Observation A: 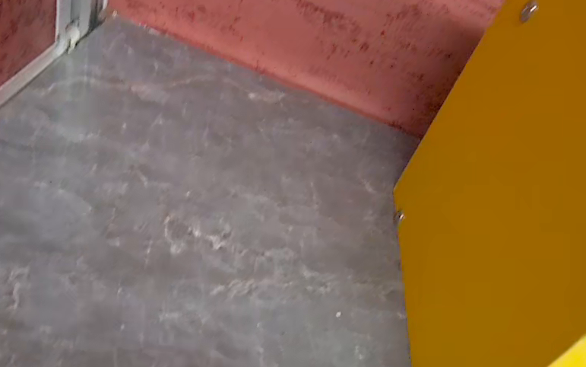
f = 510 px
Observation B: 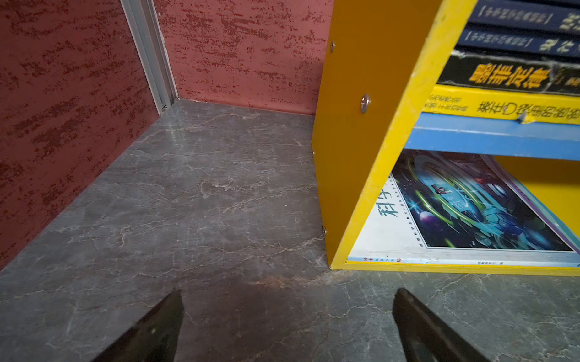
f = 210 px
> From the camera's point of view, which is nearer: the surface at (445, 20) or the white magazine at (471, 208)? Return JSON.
{"value": "surface at (445, 20)"}
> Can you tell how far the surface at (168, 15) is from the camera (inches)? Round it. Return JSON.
{"value_in": 14}
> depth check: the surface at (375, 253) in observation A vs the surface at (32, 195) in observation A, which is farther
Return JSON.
{"value": "surface at (375, 253) in observation A"}
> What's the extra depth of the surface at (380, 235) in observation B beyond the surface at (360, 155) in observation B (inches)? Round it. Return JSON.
{"value_in": 3}
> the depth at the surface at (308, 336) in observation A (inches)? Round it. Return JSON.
{"value_in": 10}
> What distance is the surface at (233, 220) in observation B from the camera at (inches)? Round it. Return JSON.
{"value_in": 9}
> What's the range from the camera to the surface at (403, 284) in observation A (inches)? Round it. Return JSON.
{"value_in": 13}
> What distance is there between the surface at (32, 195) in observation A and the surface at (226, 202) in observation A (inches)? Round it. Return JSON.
{"value_in": 4}
